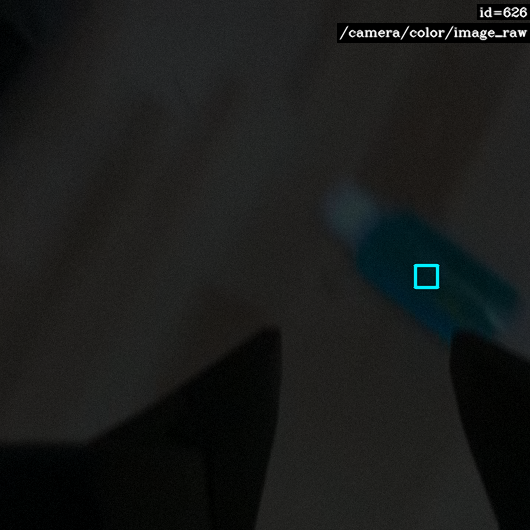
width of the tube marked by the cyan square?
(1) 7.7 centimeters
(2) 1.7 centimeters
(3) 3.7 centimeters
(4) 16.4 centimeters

(3)

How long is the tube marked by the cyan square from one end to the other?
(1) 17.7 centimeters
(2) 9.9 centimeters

(2)

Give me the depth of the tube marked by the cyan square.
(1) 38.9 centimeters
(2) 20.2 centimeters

(2)

